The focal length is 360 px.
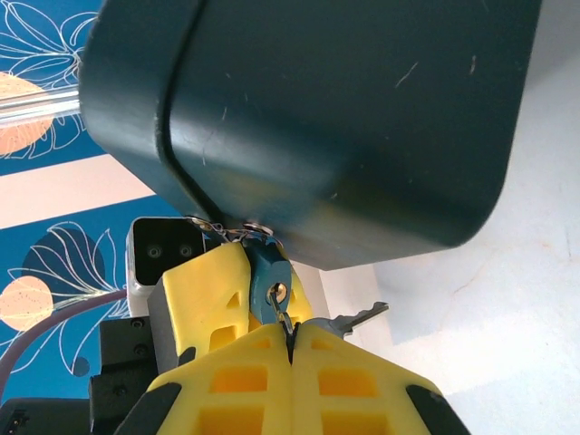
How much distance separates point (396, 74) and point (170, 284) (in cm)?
10.4

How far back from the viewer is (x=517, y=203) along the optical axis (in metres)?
0.138

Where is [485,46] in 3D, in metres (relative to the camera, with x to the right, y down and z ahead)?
(0.035, -0.030, 0.062)

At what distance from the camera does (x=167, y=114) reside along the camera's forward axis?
6.2 centimetres

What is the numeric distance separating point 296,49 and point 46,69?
77.6cm

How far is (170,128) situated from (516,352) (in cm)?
17.4

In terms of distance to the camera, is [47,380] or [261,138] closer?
[261,138]

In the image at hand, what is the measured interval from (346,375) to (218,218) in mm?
75

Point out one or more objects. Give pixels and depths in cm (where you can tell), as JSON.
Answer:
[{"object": "thin grey key", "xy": [342, 324]}, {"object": "teal-blue padlock", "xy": [268, 277], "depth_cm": 12.1}]

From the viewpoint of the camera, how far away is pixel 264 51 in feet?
0.200

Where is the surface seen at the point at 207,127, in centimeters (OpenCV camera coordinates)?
(-1.4, -1.6, 6.2)

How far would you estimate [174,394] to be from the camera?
0.061 meters

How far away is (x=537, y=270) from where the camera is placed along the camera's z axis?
0.136 metres

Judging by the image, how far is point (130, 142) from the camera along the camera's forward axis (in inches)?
2.63

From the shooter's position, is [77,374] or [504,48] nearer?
[504,48]

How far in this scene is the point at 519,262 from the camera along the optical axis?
0.473 ft

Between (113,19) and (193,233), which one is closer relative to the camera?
(113,19)

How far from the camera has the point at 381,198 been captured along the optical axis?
6.2 centimetres
